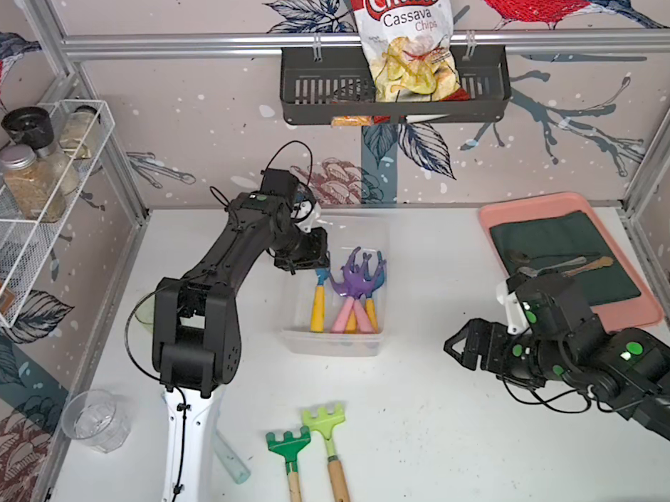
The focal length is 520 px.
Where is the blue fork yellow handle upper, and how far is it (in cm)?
(372, 286), 105.2 cm
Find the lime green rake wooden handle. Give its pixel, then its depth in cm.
(326, 421), 90.3 cm
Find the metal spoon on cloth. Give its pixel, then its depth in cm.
(525, 270), 108.9 cm
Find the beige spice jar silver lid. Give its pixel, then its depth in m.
(35, 181), 0.730 m
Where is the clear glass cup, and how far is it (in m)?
(97, 418), 0.895 m
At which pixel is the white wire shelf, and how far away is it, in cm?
(38, 186), 73.5 cm
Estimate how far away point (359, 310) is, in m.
1.007
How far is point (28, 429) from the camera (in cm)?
87.6
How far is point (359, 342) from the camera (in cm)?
97.7
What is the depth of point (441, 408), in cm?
91.4
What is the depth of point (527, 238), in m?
1.163
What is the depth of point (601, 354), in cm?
53.4
